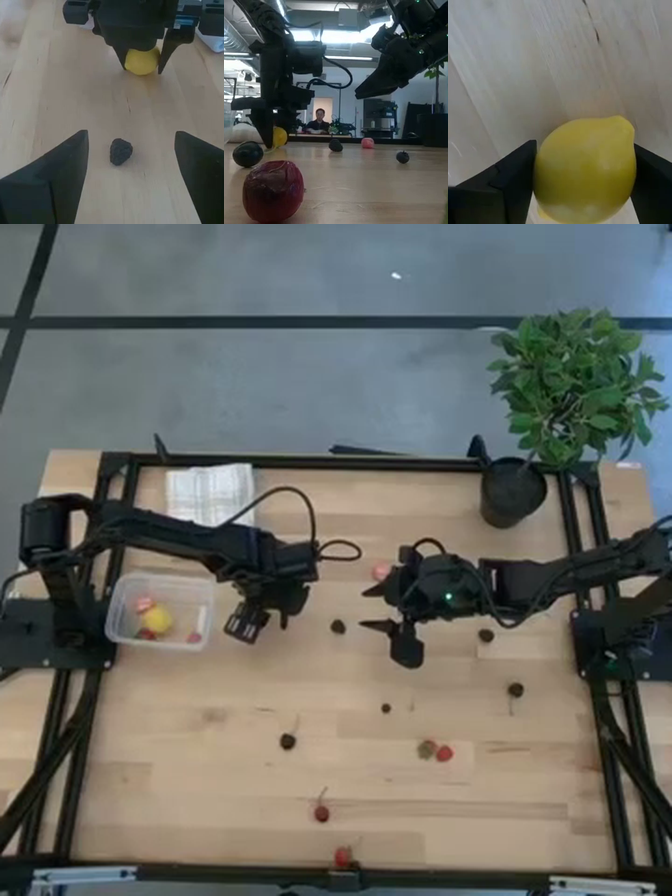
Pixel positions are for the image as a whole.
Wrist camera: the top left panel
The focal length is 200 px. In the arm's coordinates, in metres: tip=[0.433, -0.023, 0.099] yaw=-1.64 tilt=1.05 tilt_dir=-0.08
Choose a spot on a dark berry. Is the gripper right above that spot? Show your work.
Dark berry: pixel (121, 151)
Where the gripper would land: (122, 203)
Offset right in the image ≈ 0.000 m
Offset up in the image ≈ 0.046 m
Image right, in the arm's axes = (cos(yaw), sin(yaw)) = (cos(-1.64), sin(-1.64)) = (-0.069, -0.998)
Image up, in the arm's axes = (-sin(yaw), cos(yaw)) = (0.998, -0.069)
Move = offset right × image right + offset up × image up = 0.000 × (-0.069, -0.998) + 0.046 × (0.998, -0.069) = (0.046, -0.003) m
New position = tip + move = (0.433, -0.023) + (0.046, -0.003) = (0.479, -0.026) m
Length of the move = √(0.046² + (-0.003)²) = 0.046 m
Lined up (within 0.02 m)? 0.046 ≥ 0.02, so no
